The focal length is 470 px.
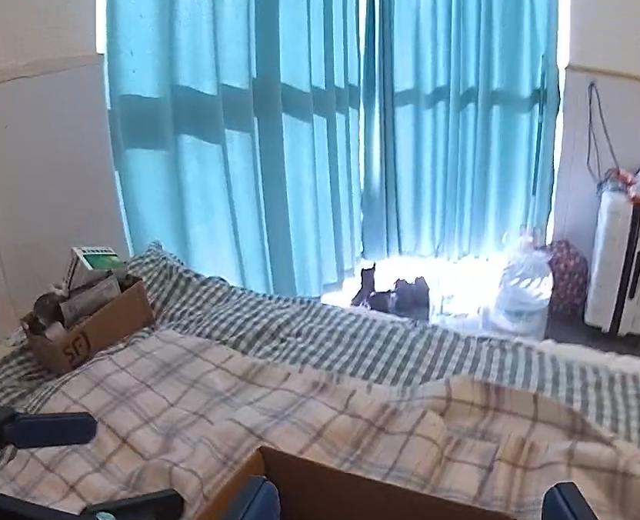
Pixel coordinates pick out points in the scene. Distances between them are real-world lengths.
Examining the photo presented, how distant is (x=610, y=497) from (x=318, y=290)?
5.880ft

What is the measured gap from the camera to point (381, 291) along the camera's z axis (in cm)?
224.8

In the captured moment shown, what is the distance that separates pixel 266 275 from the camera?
1739 millimetres

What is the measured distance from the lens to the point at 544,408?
17.91 inches

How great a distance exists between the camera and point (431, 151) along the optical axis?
2.39 metres

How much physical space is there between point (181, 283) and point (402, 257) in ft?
6.14

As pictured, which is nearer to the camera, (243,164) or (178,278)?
(178,278)

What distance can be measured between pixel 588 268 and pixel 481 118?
90.3cm

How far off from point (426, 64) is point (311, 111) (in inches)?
31.37

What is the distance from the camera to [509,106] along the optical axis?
7.058 ft

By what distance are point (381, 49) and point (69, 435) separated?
94.11 inches

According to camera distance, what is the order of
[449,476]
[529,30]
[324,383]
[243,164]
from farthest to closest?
[529,30] → [243,164] → [324,383] → [449,476]

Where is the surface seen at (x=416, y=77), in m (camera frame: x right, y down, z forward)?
(0.451, -0.961, 2.301)

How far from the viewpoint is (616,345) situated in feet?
5.59

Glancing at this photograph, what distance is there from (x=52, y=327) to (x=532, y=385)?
2.376 ft

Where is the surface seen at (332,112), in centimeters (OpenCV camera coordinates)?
(3.5, -64.7, 201.4)

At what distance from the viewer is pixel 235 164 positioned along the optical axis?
4.847ft

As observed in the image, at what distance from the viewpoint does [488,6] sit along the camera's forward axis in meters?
2.01

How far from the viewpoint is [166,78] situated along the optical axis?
3.938 ft

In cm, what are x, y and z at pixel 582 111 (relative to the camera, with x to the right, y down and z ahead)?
(116.1, -75.5, 189.8)

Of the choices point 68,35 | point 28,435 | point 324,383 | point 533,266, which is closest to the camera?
point 28,435

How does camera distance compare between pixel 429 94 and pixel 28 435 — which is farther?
pixel 429 94
